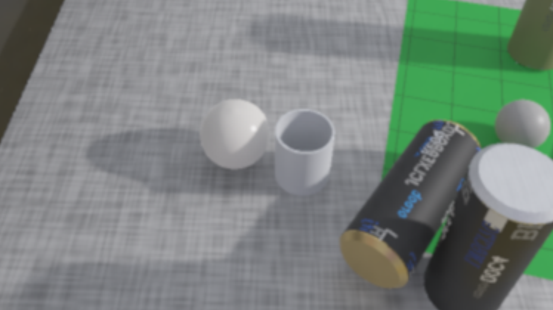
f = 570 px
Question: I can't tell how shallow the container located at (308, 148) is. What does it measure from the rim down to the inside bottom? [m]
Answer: 0.05

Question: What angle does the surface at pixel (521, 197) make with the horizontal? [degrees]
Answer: 0

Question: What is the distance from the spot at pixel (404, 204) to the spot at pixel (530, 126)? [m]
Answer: 0.15

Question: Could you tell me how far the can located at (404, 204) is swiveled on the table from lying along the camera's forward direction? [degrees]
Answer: 35

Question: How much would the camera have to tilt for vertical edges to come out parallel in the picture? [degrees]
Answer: 51

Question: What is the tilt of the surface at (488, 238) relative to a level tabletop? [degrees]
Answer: 90

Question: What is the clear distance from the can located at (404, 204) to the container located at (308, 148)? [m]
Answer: 0.04

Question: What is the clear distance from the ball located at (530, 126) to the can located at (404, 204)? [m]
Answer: 0.04

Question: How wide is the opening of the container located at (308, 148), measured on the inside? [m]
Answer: 0.04

